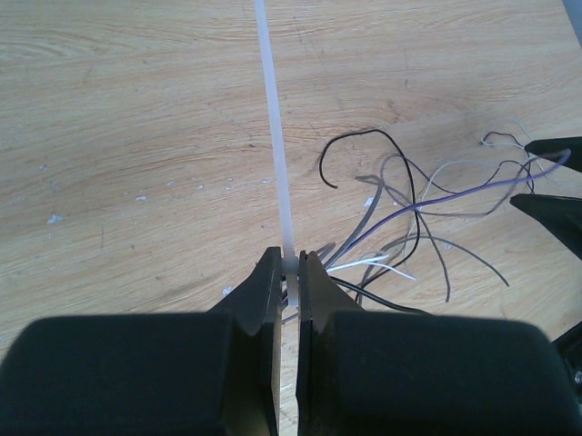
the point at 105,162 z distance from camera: 12.0 inches
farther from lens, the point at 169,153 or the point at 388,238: the point at 388,238
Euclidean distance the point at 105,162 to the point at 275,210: 6.2 inches
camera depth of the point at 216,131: 13.6 inches
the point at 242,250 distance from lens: 13.1 inches
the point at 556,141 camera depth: 11.7 inches
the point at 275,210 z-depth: 13.9 inches
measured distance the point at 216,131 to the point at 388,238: 8.5 inches
